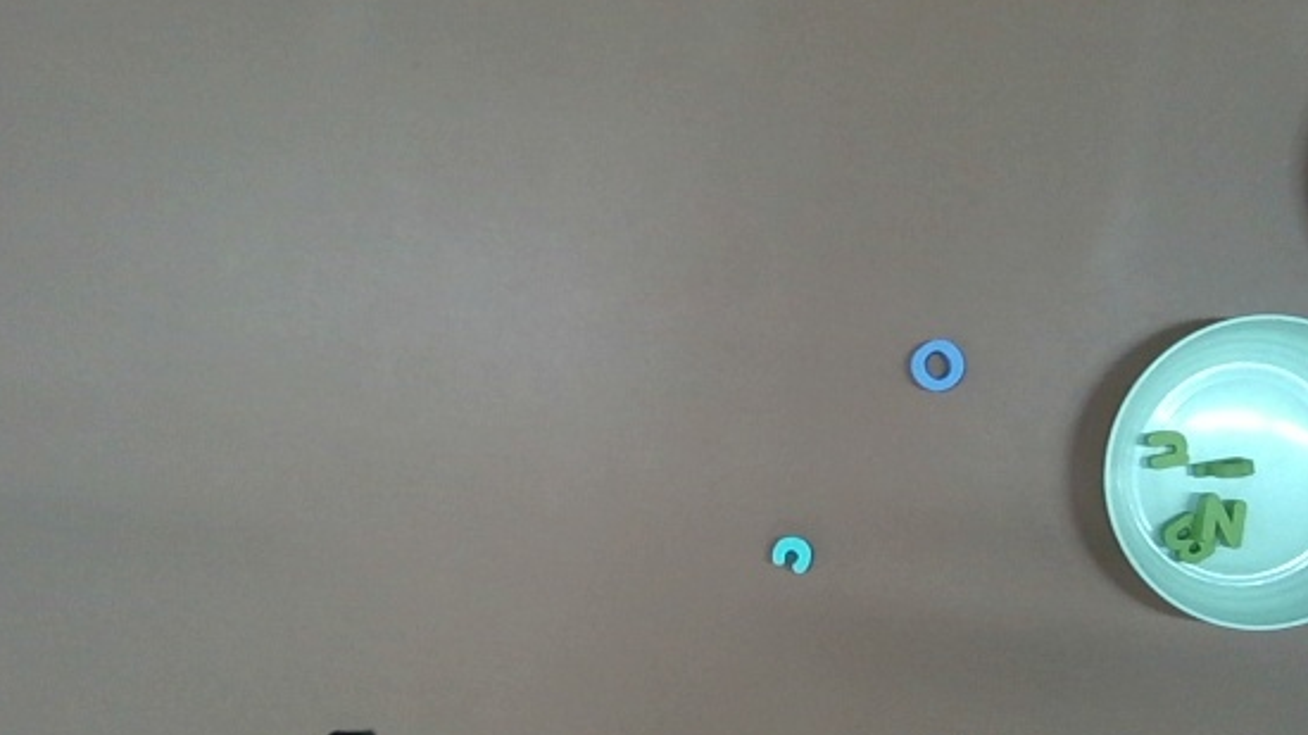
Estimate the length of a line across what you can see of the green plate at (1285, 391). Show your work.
True size ≈ 19.7 cm
Edge pixels: (1264, 317), (1264, 629)
Apparent size = 629 - 317 = 312 px
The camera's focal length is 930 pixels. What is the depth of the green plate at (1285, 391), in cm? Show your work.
Distance from the camera = focal length · true size / apparent size = 930 · 19.7 / 312 = 58.7 cm
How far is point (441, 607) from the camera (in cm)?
61.6
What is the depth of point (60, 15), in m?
0.605
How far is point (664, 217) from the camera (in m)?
0.601
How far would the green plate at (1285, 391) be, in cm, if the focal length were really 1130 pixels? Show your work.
Distance from the camera = focal length · true size / apparent size = 1130 · 19.7 / 312 = 71.3 cm
